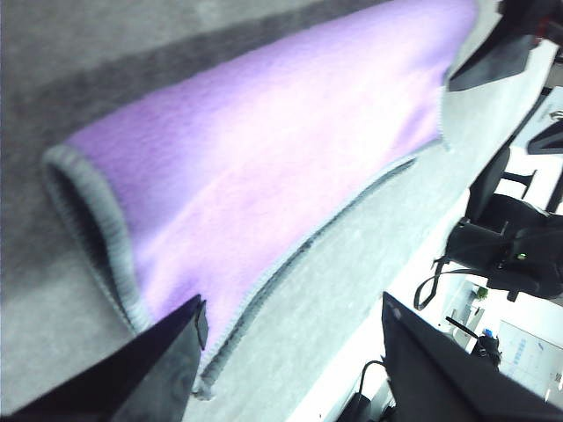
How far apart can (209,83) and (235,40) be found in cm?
3.2

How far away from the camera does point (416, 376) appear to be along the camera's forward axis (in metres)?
0.092

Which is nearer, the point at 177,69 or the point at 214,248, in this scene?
the point at 177,69

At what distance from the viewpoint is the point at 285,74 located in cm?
13.5

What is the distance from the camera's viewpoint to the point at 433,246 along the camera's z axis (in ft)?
1.611

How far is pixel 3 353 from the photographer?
0.114m

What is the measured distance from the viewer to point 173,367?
0.092 m

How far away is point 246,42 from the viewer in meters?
0.141

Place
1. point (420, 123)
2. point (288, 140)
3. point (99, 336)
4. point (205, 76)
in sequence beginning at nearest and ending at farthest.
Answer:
point (205, 76) < point (99, 336) < point (288, 140) < point (420, 123)

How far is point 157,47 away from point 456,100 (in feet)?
1.026

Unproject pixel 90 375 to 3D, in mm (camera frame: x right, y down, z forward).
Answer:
(-39, 32, 78)

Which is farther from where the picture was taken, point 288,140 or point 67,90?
point 288,140

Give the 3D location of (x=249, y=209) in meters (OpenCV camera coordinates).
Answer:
(-0.018, 0.000, 0.164)

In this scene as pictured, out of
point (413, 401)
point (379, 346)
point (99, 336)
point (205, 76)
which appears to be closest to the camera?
point (413, 401)

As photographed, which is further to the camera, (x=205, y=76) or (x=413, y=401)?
(x=205, y=76)

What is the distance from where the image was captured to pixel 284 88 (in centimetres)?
13.8

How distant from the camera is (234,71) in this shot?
4.76 inches

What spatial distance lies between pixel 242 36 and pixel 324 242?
0.146 m

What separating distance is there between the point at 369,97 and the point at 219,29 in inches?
3.97

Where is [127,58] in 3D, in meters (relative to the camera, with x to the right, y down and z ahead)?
(-0.045, -0.042, 0.111)

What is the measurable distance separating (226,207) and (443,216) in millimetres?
388

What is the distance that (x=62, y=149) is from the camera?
0.298 feet

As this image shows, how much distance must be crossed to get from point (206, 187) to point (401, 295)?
0.376 meters
